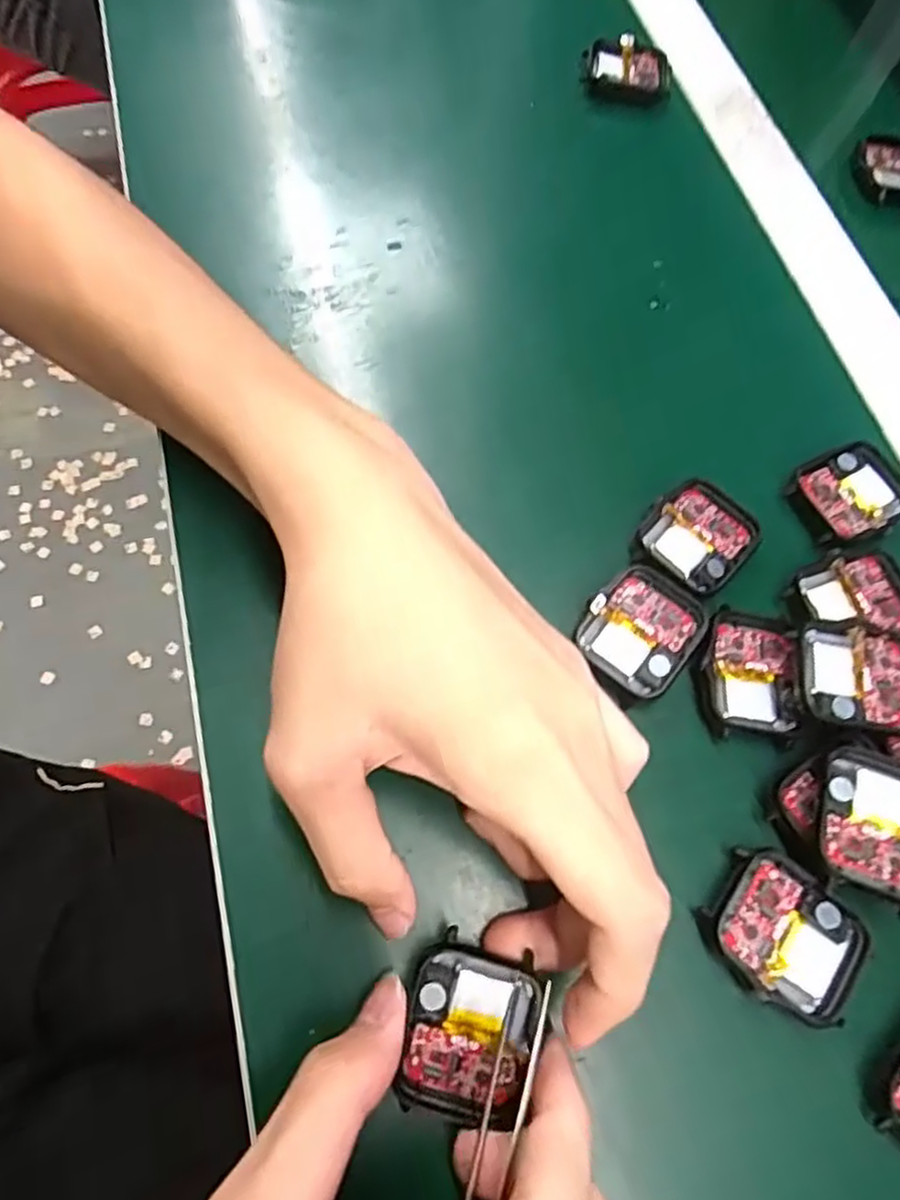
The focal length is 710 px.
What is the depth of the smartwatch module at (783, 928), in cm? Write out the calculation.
Endpoints: (694, 914), (841, 1020)
True size ~ 5.6 cm
Size in the image = sqrt((841 - 694)**2 + (1020 - 914)**2) = 181 px
Distance from the camera = focal length * true size / size in the image = 710 * 5.6 / 181 = 22.0 cm
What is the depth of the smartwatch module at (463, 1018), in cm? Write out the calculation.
Endpoints: (495, 957), (453, 1128)
True size ~ 5.0 cm
Size in the image = sqrt((495 - 453)**2 + (1128 - 957)**2) = 176 px
Distance from the camera = focal length * true size / size in the image = 710 * 5.0 / 176 = 20.2 cm
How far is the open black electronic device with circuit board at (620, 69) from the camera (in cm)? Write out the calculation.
Endpoints: (582, 69), (670, 69)
True size ~ 4.8 cm
Size in the image = 670 - 582 = 88 px
Distance from the camera = focal length * true size / size in the image = 710 * 4.8 / 88 = 38.7 cm
